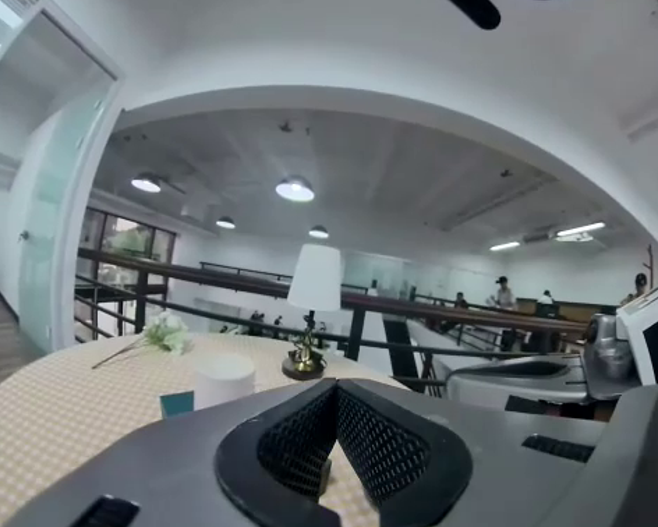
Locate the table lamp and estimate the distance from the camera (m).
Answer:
(315, 286), 0.54 metres
